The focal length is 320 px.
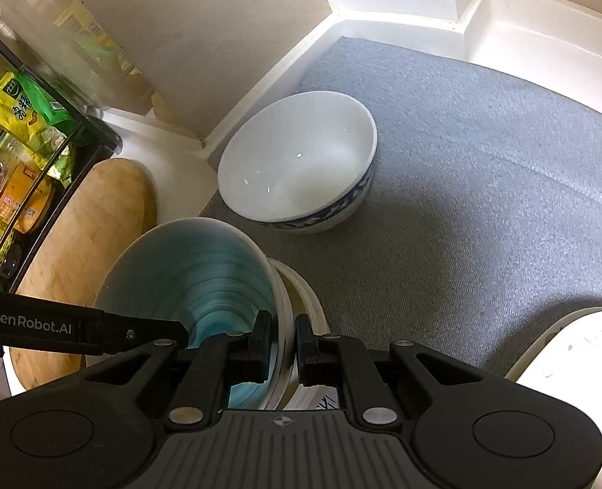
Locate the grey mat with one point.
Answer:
[484,195]

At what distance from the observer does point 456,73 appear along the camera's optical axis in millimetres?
258

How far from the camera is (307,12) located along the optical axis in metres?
0.30

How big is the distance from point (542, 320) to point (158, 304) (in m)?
0.24

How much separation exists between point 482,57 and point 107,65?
0.37m

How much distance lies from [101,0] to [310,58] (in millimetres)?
228

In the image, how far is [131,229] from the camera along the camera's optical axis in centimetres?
31.7

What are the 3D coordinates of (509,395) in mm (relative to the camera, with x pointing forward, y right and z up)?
(57, 47, -33)

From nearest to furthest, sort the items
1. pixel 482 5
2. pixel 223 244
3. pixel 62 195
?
1. pixel 223 244
2. pixel 482 5
3. pixel 62 195

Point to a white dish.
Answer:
(304,296)

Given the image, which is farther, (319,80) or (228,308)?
(319,80)

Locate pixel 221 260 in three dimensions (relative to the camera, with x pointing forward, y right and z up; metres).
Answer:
(0.172, -0.043, -0.008)

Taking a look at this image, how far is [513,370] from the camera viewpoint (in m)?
0.15

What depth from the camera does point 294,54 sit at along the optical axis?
309 millimetres

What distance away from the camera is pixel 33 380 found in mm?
279

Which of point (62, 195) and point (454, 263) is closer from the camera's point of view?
point (454, 263)

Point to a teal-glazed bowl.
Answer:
(199,270)

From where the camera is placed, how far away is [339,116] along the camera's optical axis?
0.23 m

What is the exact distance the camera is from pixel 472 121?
23.6 cm

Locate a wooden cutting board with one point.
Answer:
(89,230)

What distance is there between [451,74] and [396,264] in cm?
19.7
